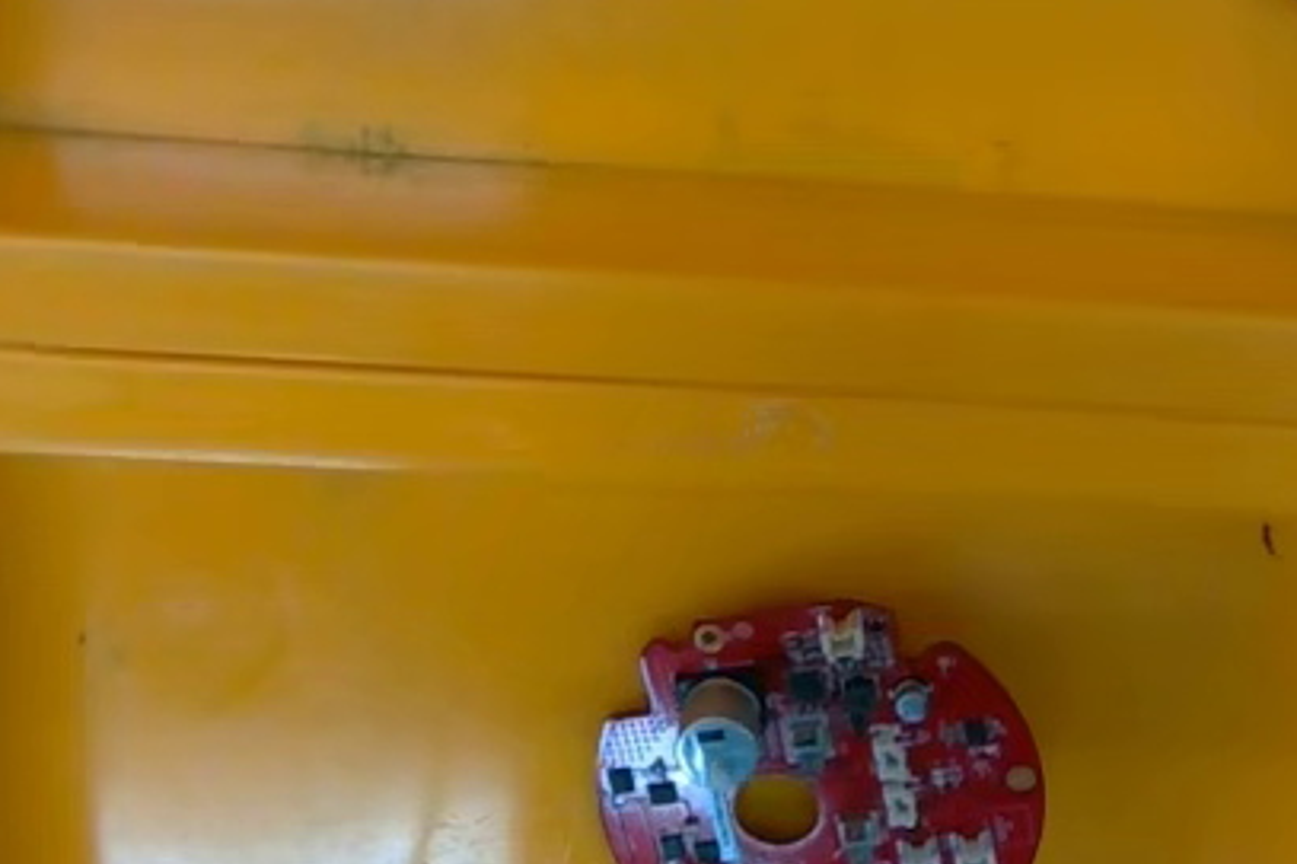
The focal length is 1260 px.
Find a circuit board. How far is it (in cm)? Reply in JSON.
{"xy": [922, 789], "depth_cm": 25.5}
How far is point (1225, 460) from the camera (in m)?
0.181
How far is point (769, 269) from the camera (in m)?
0.179
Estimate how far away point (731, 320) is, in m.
0.172
